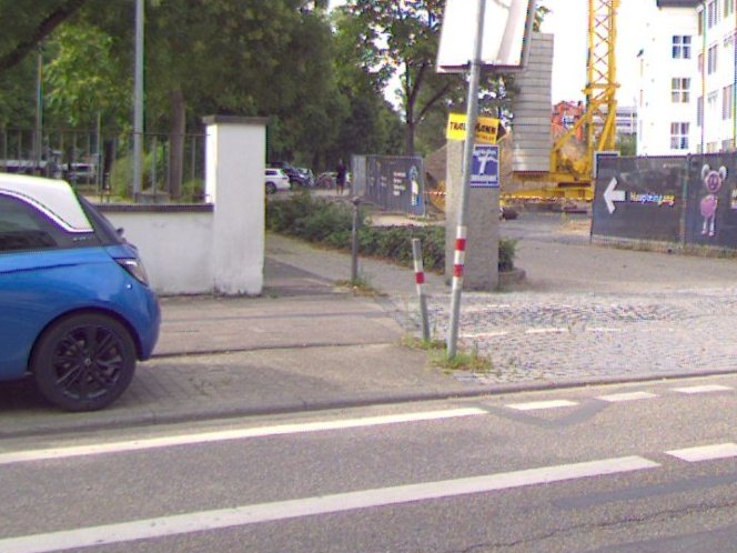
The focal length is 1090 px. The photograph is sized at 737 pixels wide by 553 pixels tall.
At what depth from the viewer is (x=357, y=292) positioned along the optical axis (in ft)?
40.6

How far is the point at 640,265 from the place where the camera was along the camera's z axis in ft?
52.8

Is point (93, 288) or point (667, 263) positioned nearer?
point (93, 288)

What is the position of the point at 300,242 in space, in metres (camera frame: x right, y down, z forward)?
(-1.07, -0.55, 18.46)

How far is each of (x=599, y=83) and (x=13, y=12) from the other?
88.9 feet

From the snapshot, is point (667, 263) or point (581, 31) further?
point (581, 31)

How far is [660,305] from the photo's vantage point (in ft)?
39.9

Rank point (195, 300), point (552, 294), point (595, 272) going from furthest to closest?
point (595, 272), point (552, 294), point (195, 300)

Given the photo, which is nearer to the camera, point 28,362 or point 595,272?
point 28,362

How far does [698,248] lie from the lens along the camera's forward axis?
2037 centimetres

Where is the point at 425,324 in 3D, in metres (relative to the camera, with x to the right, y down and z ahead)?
(0.56, 0.42, 10.28)

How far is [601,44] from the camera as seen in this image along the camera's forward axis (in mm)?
40747

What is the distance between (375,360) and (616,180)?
16.2 m

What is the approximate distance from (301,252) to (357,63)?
87.1 feet

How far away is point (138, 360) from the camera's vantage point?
29.0 ft

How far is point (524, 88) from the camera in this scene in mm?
40204

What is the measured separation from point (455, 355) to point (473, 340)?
556 mm

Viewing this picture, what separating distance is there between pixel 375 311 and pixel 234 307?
138 cm

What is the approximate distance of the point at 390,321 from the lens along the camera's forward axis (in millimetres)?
10651

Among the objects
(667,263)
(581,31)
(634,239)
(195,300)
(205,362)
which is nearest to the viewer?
(205,362)

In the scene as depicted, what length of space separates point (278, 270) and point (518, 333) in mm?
4859

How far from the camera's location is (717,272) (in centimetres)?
1539

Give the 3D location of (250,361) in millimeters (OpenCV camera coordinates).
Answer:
(-890, 620, 8808)
